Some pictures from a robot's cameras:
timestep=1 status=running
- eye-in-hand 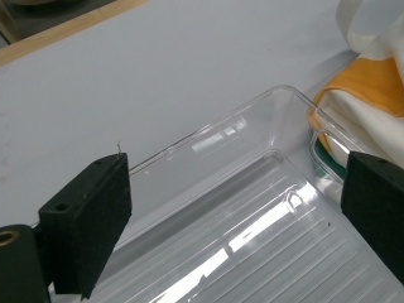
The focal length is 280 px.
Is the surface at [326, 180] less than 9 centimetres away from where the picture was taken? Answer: no
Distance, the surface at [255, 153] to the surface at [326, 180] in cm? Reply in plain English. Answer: The actual distance between the surface at [255, 153] and the surface at [326, 180] is close to 6 centimetres.
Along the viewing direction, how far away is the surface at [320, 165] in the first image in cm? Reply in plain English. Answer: The distance from the camera to the surface at [320, 165] in the first image comes out to 22 centimetres.
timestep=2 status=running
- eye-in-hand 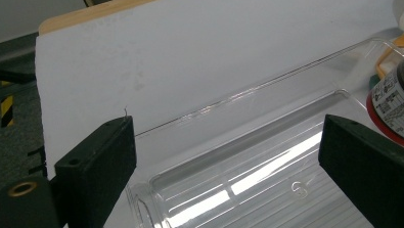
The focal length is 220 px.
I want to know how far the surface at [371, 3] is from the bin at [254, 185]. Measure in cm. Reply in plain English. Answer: In the real scene, the surface at [371, 3] and the bin at [254, 185] are separated by 38 centimetres, point to point.
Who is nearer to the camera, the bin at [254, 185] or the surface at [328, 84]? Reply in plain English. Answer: Of the surface at [328, 84] and the bin at [254, 185], the one nearer the lens is the bin at [254, 185].
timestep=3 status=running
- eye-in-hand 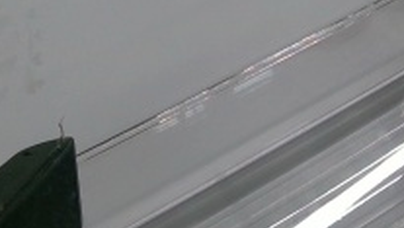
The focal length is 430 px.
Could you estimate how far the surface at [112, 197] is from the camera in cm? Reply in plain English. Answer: The surface at [112, 197] is at a depth of 23 centimetres.
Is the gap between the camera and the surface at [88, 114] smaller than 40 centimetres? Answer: yes
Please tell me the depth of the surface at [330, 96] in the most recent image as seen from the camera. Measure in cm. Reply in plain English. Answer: The distance between the lens and the surface at [330, 96] in the most recent image is 25 centimetres.
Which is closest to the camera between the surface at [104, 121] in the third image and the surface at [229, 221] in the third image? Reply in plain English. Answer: Between the surface at [104, 121] in the third image and the surface at [229, 221] in the third image, the lens is nearest to the surface at [229, 221] in the third image.
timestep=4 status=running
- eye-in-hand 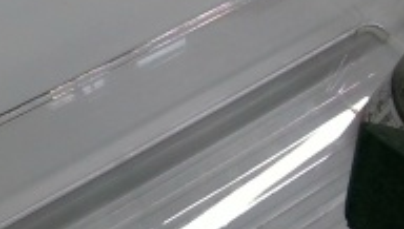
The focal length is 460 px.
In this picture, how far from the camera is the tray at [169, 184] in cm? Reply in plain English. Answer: From where the picture was taken, the tray at [169, 184] is about 22 centimetres away.
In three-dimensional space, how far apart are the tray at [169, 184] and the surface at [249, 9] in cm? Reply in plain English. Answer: The real-world distance between the tray at [169, 184] and the surface at [249, 9] is approximately 12 centimetres.
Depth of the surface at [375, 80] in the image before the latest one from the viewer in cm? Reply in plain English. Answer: The surface at [375, 80] in the image before the latest one appears at a camera distance of 25 centimetres.
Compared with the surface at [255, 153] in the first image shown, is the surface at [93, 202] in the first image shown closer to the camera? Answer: yes
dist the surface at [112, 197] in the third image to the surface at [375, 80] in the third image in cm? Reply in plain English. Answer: Going straight from the surface at [112, 197] in the third image to the surface at [375, 80] in the third image covers 17 centimetres.
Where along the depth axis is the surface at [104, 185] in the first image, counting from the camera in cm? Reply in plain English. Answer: Looking through the camera, the surface at [104, 185] in the first image is about 8 centimetres away.
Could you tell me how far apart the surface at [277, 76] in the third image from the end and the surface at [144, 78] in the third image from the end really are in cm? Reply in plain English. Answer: The real-world distance between the surface at [277, 76] in the third image from the end and the surface at [144, 78] in the third image from the end is approximately 17 centimetres.
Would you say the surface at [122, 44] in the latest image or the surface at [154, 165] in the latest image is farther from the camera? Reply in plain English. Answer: Depth comparison of the surface at [122, 44] in the latest image and the surface at [154, 165] in the latest image: the farther is the surface at [122, 44] in the latest image.
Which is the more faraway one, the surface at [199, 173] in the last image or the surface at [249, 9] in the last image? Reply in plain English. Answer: Checking the surface at [199, 173] in the last image against the surface at [249, 9] in the last image, the farther from the camera turns out to be the surface at [249, 9] in the last image.
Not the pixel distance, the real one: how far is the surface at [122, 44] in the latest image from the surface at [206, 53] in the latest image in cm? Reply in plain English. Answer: The surface at [122, 44] in the latest image and the surface at [206, 53] in the latest image sit about 5 centimetres from each other.
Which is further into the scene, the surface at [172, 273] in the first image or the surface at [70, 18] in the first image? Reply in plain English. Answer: Checking the surface at [172, 273] in the first image against the surface at [70, 18] in the first image, the farther from the camera turns out to be the surface at [70, 18] in the first image.
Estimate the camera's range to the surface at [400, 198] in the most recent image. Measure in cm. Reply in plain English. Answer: Measured from the camera, the surface at [400, 198] in the most recent image is 9 centimetres away.
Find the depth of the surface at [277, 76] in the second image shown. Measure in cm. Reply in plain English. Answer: The surface at [277, 76] in the second image shown appears at a camera distance of 29 centimetres.
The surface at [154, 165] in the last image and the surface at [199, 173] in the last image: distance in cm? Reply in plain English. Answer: As the crow flies, the surface at [154, 165] in the last image to the surface at [199, 173] in the last image is 2 centimetres.
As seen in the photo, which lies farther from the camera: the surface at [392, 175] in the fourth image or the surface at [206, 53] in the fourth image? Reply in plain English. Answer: Checking the surface at [392, 175] in the fourth image against the surface at [206, 53] in the fourth image, the farther from the camera turns out to be the surface at [206, 53] in the fourth image.
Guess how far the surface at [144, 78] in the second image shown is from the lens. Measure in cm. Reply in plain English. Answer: Relative to the camera, the surface at [144, 78] in the second image shown sits at a depth of 30 centimetres.
